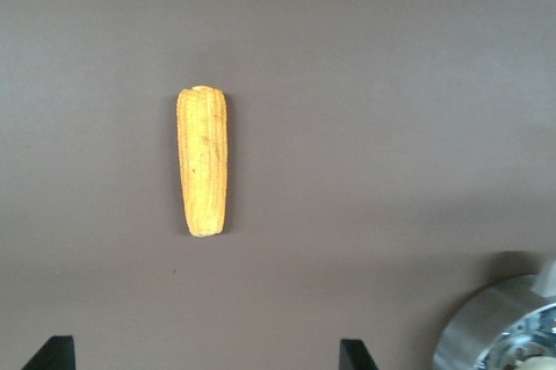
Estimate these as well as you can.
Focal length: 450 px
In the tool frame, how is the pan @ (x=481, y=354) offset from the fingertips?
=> Right by 0.258 m, down by 0.144 m, forward by 0.272 m
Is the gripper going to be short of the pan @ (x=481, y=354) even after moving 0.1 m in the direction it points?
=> Yes
